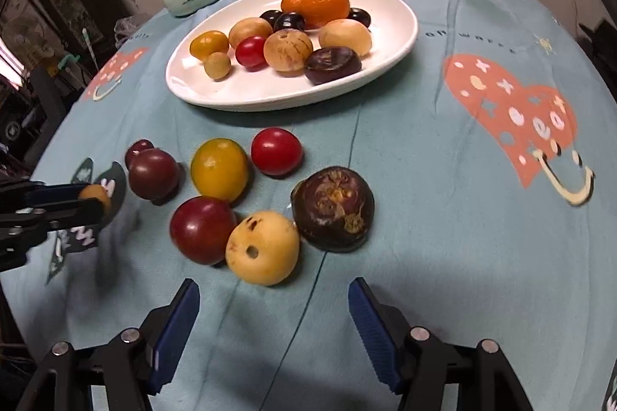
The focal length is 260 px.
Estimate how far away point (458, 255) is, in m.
0.118
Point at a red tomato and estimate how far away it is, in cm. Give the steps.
Location: (275, 147)
Edges: (257, 133), (293, 169)
Span in the image = sqrt((293 - 257)^2 + (169 - 133)^2) = 51 px
Real span ≈ 3.2 cm
Distance = focal length * real span / span in the image = 260 * 3.2 / 51 = 16.3 cm
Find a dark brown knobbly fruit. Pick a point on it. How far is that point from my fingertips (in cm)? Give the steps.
Where the fingertips would meet: pixel (277, 287), depth ≈ 12.9 cm
Dark brown knobbly fruit: pixel (332, 205), depth ≈ 12.7 cm
Ahead = object depth - fingertip depth = 12.7 - 12.9 = -0.2 cm
Right of the fingertips ≈ 2.7 cm
Down from the fingertips ≈ -4.2 cm
Straight-line distance = sqrt(ahead^2 + right^2 + down^2) = sqrt((-0.2)^2 + 2.7^2 + (-4.2)^2) = 5.0 cm
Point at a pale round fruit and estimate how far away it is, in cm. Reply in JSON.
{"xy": [343, 32], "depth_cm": 16.9}
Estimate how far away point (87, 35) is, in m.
0.998
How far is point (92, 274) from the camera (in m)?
0.185
